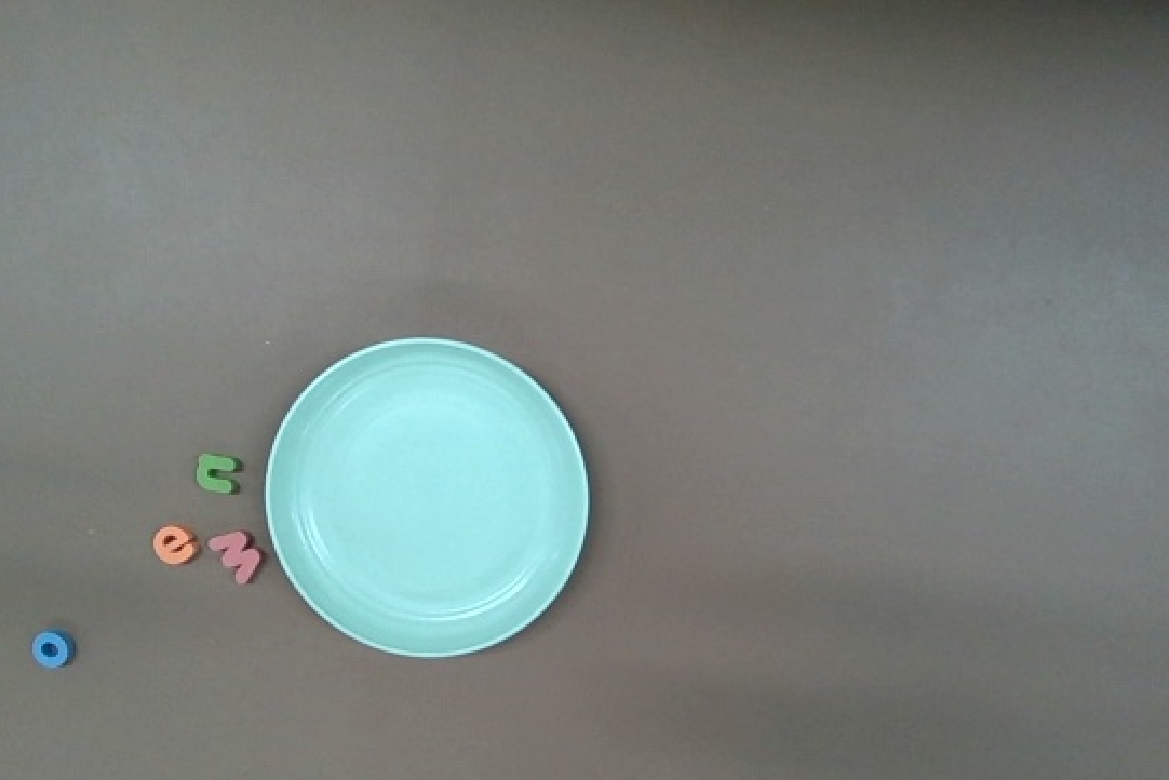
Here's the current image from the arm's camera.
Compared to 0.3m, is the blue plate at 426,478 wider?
No.
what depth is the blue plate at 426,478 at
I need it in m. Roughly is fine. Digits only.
0.53
